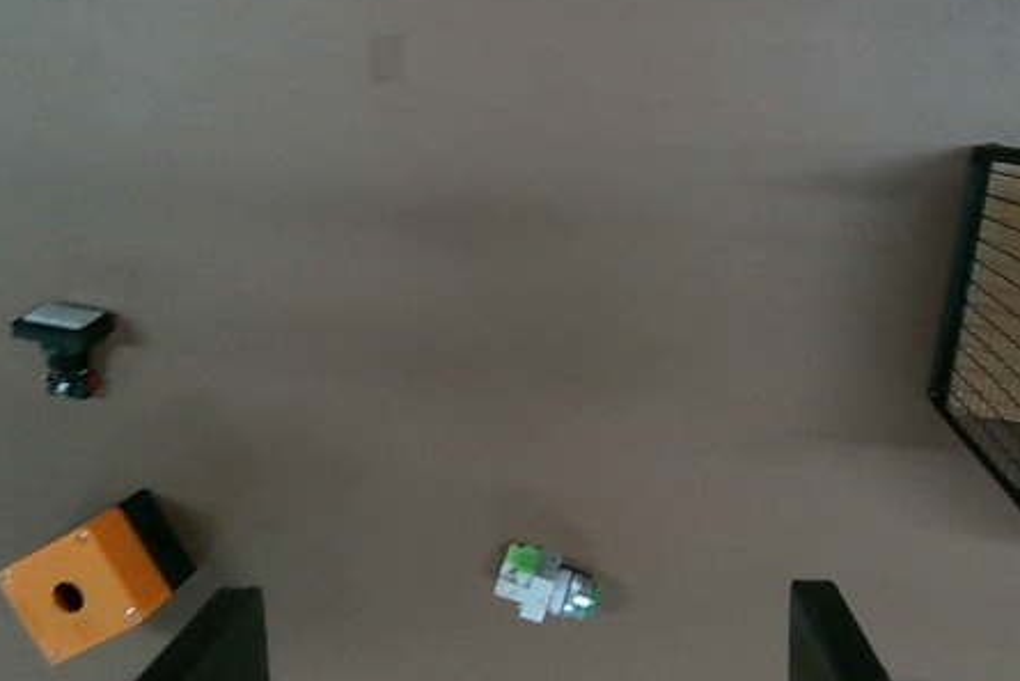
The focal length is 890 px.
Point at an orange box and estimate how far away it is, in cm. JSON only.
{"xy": [95, 581], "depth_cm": 55.8}
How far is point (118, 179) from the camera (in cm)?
57.7
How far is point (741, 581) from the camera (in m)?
0.58
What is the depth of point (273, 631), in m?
0.63
